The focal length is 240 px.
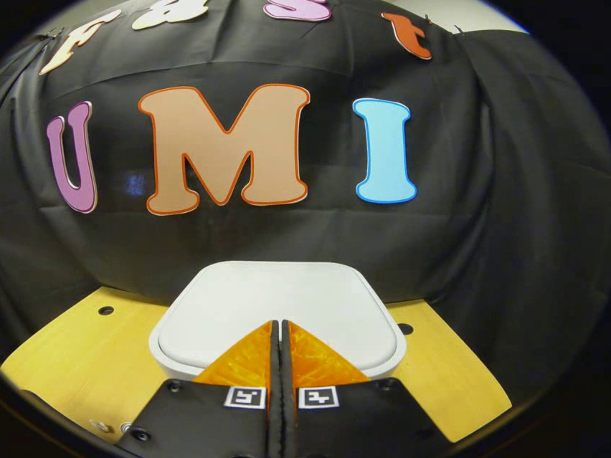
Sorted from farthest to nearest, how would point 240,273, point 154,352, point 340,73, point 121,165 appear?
point 340,73, point 121,165, point 240,273, point 154,352

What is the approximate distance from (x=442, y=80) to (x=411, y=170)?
379 mm

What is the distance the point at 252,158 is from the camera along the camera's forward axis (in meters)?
0.427

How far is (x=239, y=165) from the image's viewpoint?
0.424m

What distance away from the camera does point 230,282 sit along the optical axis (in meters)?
0.238

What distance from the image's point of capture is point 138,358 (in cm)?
32.5

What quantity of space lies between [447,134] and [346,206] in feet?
1.233

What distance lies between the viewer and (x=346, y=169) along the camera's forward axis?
0.497 metres

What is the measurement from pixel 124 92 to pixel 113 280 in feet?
1.917

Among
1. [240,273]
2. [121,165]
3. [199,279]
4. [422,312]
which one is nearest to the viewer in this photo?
[199,279]

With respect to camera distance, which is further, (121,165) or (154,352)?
(121,165)

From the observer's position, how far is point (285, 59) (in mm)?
368

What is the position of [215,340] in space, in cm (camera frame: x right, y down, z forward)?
(-6.4, 9.5, 14.3)

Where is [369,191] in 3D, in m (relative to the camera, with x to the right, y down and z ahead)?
(0.150, -0.097, 0.513)

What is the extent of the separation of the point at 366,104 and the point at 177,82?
425 millimetres

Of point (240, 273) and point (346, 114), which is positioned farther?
point (346, 114)

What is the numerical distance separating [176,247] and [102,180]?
0.261 metres

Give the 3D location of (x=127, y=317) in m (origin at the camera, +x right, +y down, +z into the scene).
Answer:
(-0.481, 0.285, 0.444)

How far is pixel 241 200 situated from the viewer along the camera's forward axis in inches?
18.01

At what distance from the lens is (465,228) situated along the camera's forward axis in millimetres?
566

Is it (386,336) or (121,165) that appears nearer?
(386,336)

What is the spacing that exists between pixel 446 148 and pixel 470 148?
0.319 ft

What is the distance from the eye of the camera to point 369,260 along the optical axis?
1.834 ft
